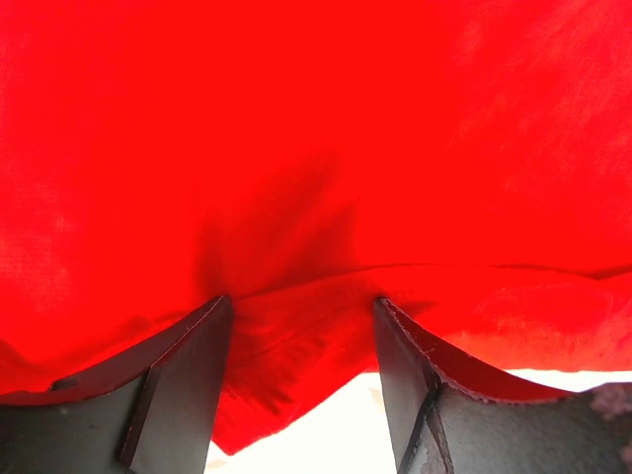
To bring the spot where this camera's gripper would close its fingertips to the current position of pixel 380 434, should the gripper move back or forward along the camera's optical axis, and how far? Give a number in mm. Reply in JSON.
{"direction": "forward", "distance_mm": 57}

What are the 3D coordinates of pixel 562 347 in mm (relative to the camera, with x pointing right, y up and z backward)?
(103, -46, -163)

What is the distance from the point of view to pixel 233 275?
14.4 centimetres

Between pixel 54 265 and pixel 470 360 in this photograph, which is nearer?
pixel 470 360

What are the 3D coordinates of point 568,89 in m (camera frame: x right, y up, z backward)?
(0.082, 0.051, -0.127)

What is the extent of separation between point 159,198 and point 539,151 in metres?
0.135

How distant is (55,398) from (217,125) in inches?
3.62

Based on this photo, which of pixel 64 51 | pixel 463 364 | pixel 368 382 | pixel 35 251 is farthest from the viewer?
pixel 368 382

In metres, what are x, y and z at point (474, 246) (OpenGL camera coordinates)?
(0.059, -0.002, -0.149)

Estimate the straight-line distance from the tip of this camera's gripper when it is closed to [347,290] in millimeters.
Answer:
18

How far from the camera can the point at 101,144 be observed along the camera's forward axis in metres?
0.124

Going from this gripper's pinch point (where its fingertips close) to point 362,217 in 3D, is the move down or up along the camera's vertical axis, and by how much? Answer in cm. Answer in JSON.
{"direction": "up", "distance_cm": 3.3}

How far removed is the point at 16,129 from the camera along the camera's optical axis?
4.53 inches

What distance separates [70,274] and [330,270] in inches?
3.72

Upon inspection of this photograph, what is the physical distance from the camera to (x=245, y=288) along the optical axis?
0.146 meters

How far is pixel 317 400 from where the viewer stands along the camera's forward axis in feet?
0.538

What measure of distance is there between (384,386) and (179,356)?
0.216ft

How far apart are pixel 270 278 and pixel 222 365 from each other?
3.5 centimetres

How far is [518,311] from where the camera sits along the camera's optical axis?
0.157 metres

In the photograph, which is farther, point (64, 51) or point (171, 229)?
point (171, 229)

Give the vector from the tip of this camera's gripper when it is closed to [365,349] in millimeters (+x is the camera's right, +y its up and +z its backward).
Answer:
(26, -20, -9)

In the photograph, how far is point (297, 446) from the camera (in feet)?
0.688

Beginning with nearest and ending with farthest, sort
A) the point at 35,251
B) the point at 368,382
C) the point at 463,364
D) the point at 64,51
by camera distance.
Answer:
the point at 463,364 → the point at 64,51 → the point at 35,251 → the point at 368,382

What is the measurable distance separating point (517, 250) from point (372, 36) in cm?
9.7

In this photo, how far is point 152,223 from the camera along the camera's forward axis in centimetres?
13.6

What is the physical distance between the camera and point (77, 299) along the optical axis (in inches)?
5.55
